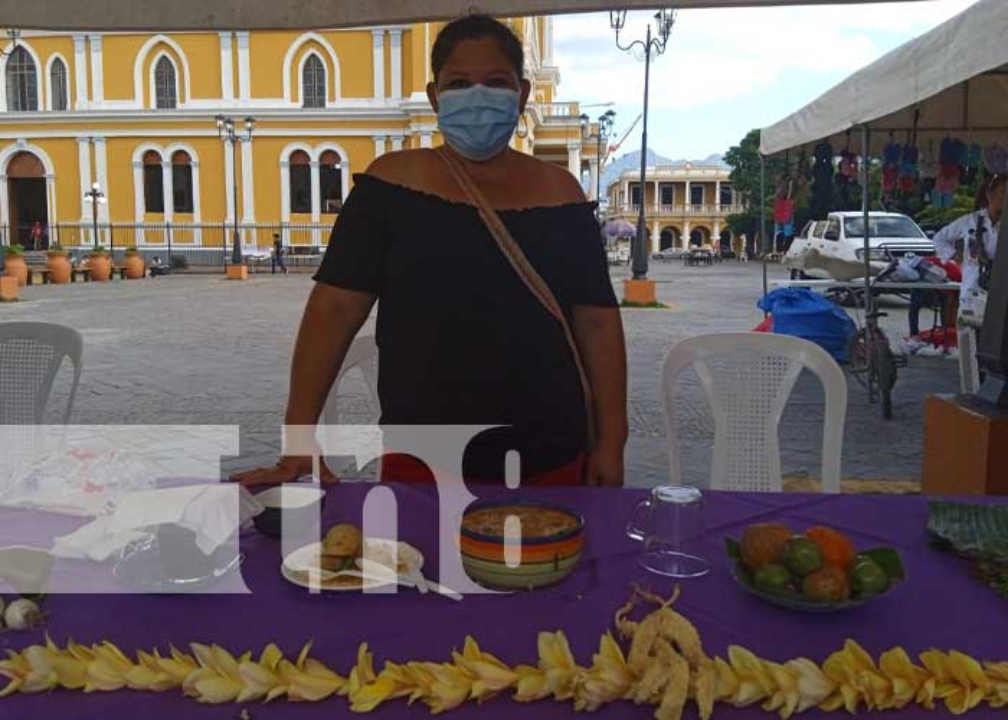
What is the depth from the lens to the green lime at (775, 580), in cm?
139.0
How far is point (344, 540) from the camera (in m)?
1.495
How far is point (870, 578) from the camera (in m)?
1.377
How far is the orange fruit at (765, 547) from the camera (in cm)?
146.7
